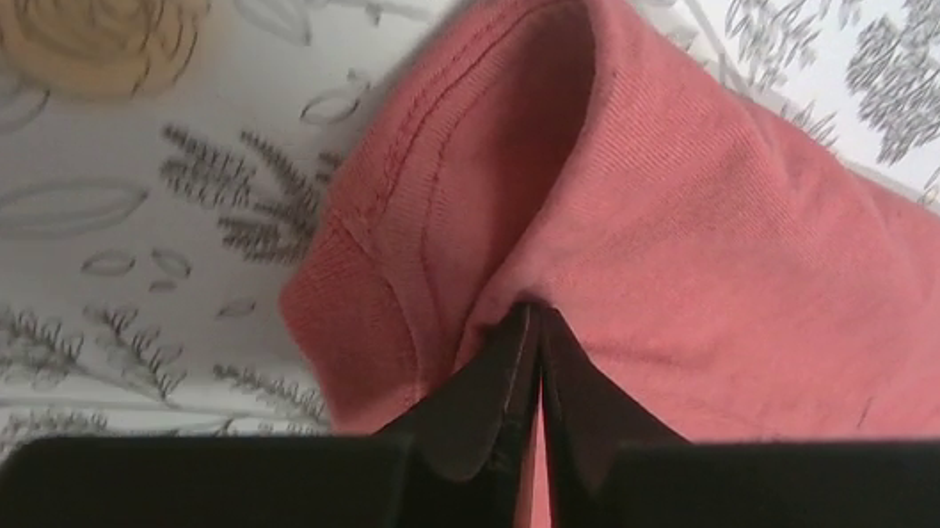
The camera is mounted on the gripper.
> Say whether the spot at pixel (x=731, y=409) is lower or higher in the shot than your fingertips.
Lower.
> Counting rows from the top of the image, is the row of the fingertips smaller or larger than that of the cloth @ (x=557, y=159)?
Larger.
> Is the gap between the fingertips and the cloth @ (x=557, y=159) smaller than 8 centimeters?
Yes.
